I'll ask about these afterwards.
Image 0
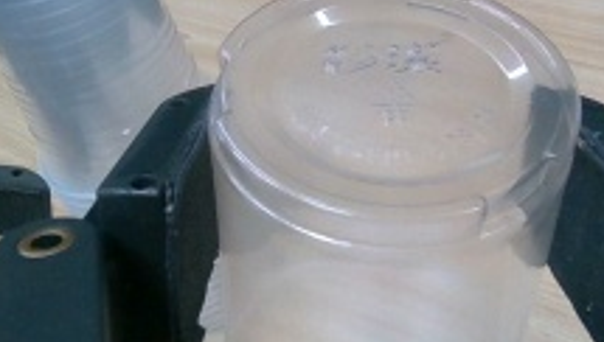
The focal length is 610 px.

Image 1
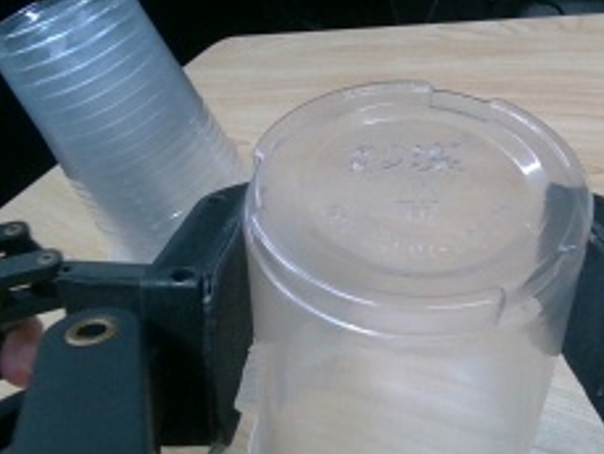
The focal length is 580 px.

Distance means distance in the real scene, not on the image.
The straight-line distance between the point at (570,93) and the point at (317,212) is 13in.
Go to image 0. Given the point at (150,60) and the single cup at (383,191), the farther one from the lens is the point at (150,60).
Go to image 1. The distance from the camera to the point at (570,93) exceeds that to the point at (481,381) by 11in.
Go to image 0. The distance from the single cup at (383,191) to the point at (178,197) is 1in.
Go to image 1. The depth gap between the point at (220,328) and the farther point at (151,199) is 5in.
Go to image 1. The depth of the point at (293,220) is 3in.
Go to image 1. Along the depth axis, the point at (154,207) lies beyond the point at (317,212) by 5in.
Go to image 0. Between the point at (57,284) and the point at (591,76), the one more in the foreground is the point at (57,284).
